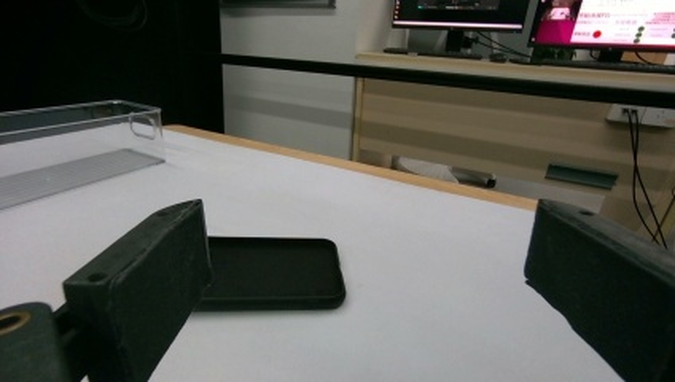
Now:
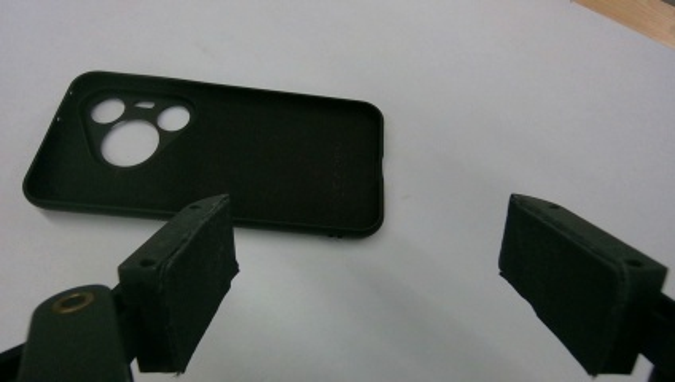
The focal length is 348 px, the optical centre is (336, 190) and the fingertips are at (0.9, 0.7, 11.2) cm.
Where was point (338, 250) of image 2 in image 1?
[315, 318]
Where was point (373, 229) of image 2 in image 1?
[340, 298]
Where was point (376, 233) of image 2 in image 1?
[344, 303]
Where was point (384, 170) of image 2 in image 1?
[342, 270]
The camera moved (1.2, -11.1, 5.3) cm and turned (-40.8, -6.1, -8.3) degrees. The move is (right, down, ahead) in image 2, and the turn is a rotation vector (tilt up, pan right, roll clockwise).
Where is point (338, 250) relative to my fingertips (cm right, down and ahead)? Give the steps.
Match in image 1: (315, 318)
Lens distortion: small
With the camera's turn undone = (315, 318) rotated by (40.8, 6.1, 8.3) degrees = (354, 58)
Parallax in y = 58 − 250 = -192 px
Pixels from centre = 58 − 190 = -132 px
Depth = (focal length × move down − pixels from centre × move ahead) / parallax = (348 × (-11.1) − (-132) × 5.3) / (-192) = (-3862.8 − (-699.6)) / (-192) = -3163.2 / (-192) = 16.5 cm
Right of the camera = (x − centre x) × depth / focal length = (338 − 336) × 16.5 / 348 = 0.1 cm
Down from the camera = (y − centre y) × depth / focal length = (250 − 190) × 16.5 / 348 = 2.8 cm
Offset = (right, down, depth) − fingertips = (0.1, 2.8, 16.5) − (0.9, 0.7, 11.2) = (-0.8, 2.1, 5.3) cm
Between the fingers? no
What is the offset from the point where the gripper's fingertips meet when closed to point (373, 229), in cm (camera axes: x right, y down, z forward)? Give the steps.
Match in image 1: (340, 298)
Lens distortion: small
With the camera's turn undone = (340, 298) rotated by (40.8, 6.1, 8.3) degrees = (383, 41)
Parallax in y = 41 − 229 = -188 px
Pixels from centre = 41 − 190 = -149 px
Depth = (focal length × move down − pixels from centre × move ahead) / parallax = (348 × (-11.1) − (-149) × 5.3) / (-188) = (-3862.8 − (-789.7)) / (-188) = -3073.1 / (-188) = 16.3 cm
Right of the camera = (x − centre x) × depth / focal length = (373 − 336) × 16.3 / 348 = 1.7 cm
Down from the camera = (y − centre y) × depth / focal length = (229 − 190) × 16.3 / 348 = 1.8 cm
Offset = (right, down, depth) − fingertips = (1.7, 1.8, 16.3) − (0.9, 0.7, 11.2) = (0.8, 1.1, 5.1) cm
Between the fingers? no
